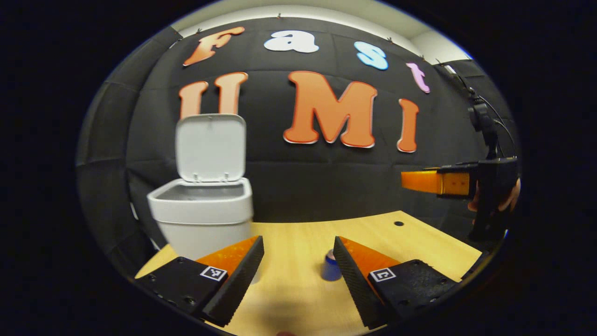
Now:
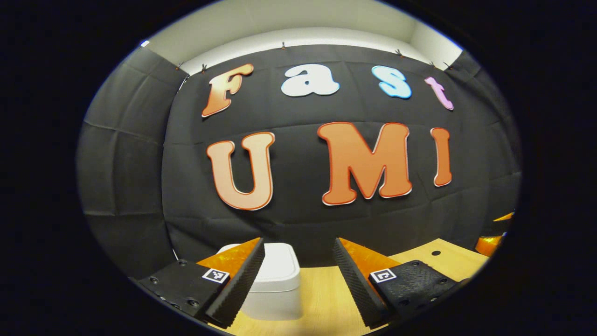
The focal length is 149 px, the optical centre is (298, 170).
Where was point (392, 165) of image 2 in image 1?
[356, 116]
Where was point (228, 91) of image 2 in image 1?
[214, 45]
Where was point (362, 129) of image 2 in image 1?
[331, 80]
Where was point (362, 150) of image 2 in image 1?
[328, 96]
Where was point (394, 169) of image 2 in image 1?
[358, 120]
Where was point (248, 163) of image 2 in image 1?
[217, 98]
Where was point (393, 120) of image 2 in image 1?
[363, 81]
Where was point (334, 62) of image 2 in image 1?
[320, 32]
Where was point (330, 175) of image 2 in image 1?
[294, 113]
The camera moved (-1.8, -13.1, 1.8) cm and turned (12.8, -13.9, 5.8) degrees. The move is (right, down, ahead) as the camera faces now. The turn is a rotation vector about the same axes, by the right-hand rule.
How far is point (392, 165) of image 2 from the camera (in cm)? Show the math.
In image 1: (356, 116)
Lens distortion: too large to triangulate
Depth ~ 47.9 cm
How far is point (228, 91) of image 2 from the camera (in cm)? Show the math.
In image 1: (214, 45)
Lens distortion: too large to triangulate
Depth ~ 60.8 cm
